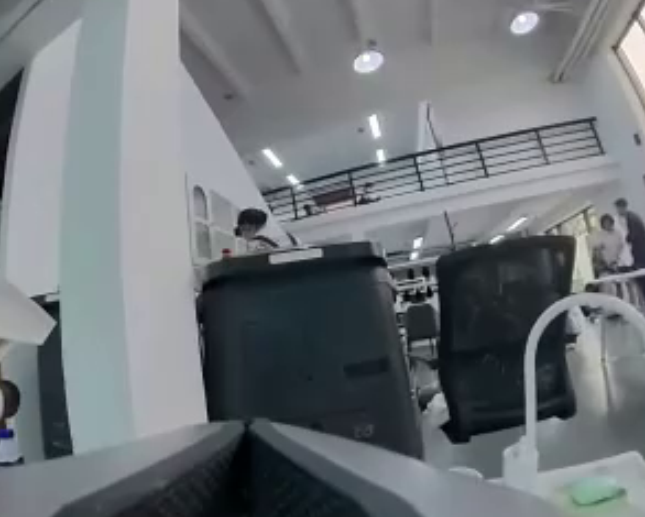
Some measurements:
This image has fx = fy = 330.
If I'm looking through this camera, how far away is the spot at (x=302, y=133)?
255.9 in
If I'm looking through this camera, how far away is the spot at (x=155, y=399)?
22.2 in
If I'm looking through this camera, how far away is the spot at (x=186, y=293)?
29.0 in
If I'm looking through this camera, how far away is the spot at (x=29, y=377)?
35.6 in
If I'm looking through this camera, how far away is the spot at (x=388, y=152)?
261.9 in
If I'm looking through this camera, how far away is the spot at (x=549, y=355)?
40.8 in
